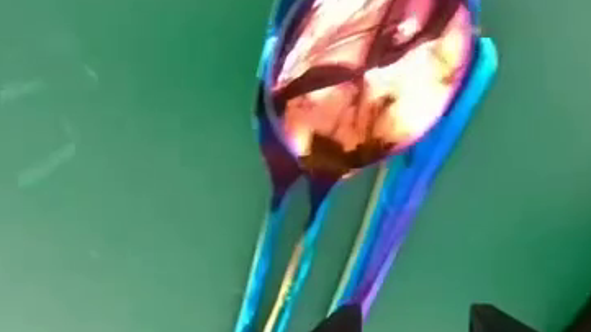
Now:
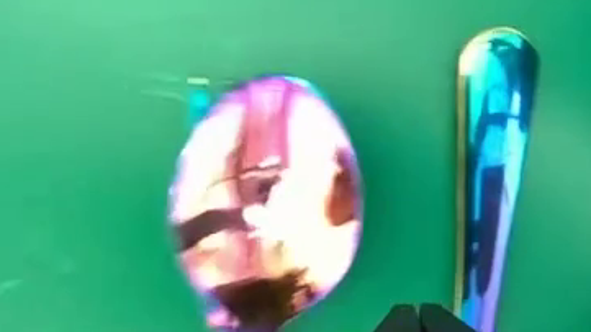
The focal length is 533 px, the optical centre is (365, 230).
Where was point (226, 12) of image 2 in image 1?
out of view
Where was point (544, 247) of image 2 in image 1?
[569, 128]
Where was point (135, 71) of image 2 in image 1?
out of view
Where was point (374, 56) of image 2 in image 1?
out of view
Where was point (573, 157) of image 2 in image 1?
out of view
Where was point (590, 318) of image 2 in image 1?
out of view
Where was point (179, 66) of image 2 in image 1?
out of view
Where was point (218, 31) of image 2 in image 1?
out of view
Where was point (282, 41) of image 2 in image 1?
out of view
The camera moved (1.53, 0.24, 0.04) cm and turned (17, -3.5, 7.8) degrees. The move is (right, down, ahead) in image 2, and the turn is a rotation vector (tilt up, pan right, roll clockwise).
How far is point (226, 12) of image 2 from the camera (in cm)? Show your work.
In image 1: out of view, so can't triangulate
Depth by eye ≈ 12.9 cm
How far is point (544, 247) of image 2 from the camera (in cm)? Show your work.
In image 1: (569, 128)
Lens distortion: small
Without the rotation = (569, 128) rotated by (-17, 3.5, -7.8) degrees = (598, 257)
Disparity in x = 598 - 544 = 54 px
Pixels from centre = 598 - 365 = 233 px
Depth = (focal length · move right - pixels from centre · move ahead) / disparity = (533 · 1.53 - 233 · 0.04) / 54 = (815.49 - 9.32) / 54 = 806.17 / 54 = 14.9 cm
